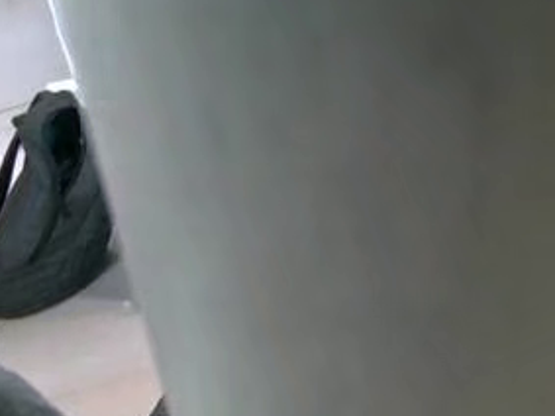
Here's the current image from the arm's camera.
(1) I'm checking: the point at (148, 38) further than 3.2 centimeters from the camera? Write 1 for yes and 0 for no.
Solution: 1
(2) How far from the camera would you say the point at (220, 165) is?
Solution: 5.6 centimeters.
(3) How far does the point at (397, 399) lie from the point of view of this shot?
Solution: 5.5 centimeters.
(4) Depth estimate for the point at (222, 326), please.
Solution: 6.1 centimeters.
(5) From the point at (148, 38), how far is the point at (218, 36)?
Solution: 0.7 centimeters.
(6) What's the 3D distance the point at (397, 399) to the point at (173, 73)?
Solution: 2.7 centimeters.
